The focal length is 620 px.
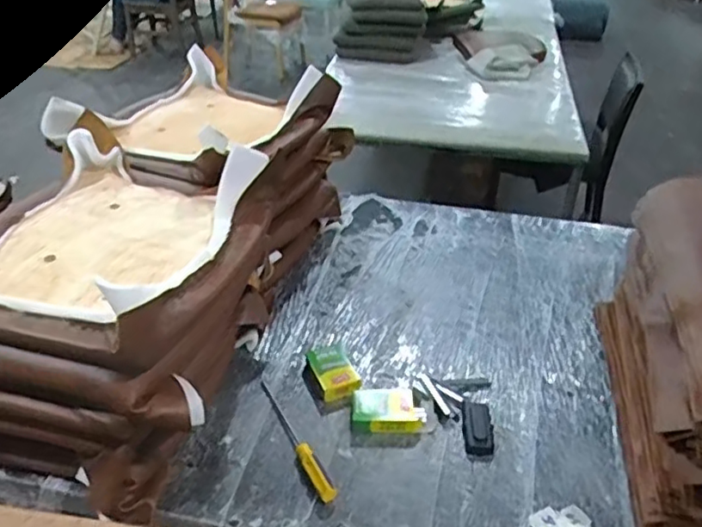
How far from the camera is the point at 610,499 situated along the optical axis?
1.010 m

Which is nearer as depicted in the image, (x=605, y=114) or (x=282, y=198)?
(x=282, y=198)

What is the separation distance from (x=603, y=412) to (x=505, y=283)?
0.400 meters

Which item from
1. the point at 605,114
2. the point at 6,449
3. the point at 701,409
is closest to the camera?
the point at 701,409

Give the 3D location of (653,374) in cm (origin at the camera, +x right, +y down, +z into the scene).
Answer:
(48.9, 17.9, 100.6)

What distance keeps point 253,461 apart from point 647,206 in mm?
840

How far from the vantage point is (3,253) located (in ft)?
3.152

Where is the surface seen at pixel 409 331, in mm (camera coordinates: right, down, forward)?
(124, 146, 1328)

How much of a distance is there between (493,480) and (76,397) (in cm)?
66.8

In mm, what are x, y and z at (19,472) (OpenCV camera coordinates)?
(-541, 341, 1016)

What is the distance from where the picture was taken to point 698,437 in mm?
787

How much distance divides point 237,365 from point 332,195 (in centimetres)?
53.2

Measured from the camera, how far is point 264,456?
106.5 centimetres

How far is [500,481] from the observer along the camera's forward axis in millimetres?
1035

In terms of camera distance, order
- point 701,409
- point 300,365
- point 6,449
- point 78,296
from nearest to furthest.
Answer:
point 701,409, point 78,296, point 6,449, point 300,365

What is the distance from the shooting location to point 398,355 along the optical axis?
1269 mm

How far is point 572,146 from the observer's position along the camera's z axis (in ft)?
7.776

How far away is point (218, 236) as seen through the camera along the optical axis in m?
1.018

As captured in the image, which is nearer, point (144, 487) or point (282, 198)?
point (144, 487)

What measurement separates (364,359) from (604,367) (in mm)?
483

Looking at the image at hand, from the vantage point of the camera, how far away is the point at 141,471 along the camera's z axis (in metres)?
0.998

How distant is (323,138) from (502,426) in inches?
30.71

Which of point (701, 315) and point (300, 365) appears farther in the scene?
point (300, 365)
